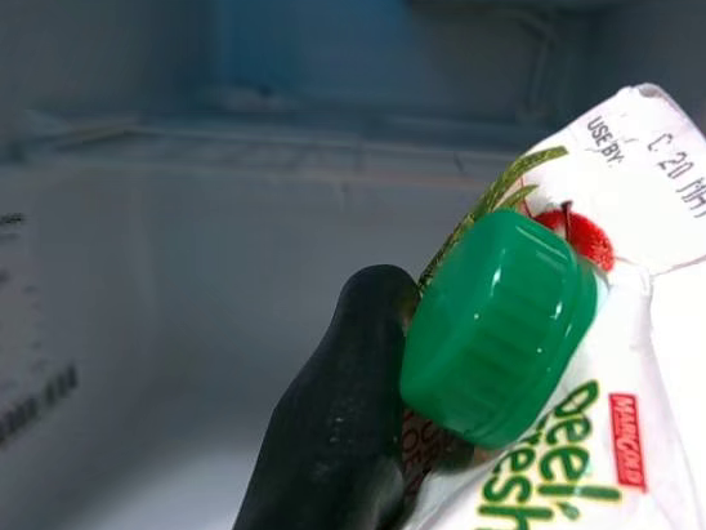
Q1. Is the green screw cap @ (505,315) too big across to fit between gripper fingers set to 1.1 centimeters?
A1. yes

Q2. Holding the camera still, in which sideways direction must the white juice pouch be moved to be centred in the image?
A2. left

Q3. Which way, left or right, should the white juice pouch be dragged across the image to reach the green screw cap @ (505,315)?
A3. left

